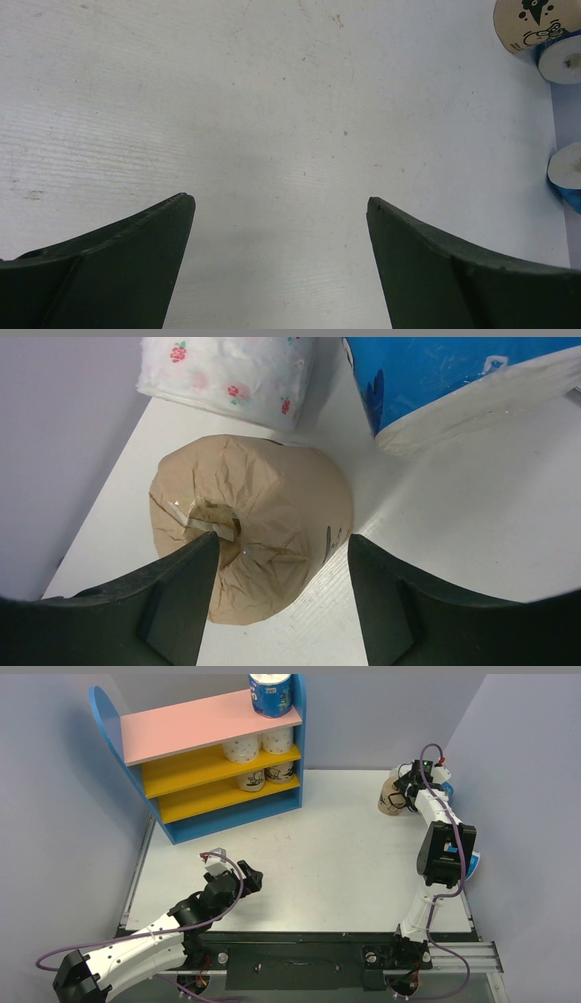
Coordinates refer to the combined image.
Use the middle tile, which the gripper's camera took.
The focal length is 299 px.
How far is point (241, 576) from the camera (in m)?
0.15
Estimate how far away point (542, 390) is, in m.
0.14
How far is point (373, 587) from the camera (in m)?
0.10
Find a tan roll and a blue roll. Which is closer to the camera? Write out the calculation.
Tan roll: at (246, 529), depth ~ 14.7 cm
Blue roll: at (445, 378), depth ~ 11.6 cm
Compare the depths: 11.6 < 14.7
Closer: blue roll
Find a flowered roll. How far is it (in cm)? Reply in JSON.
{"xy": [226, 371], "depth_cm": 16.4}
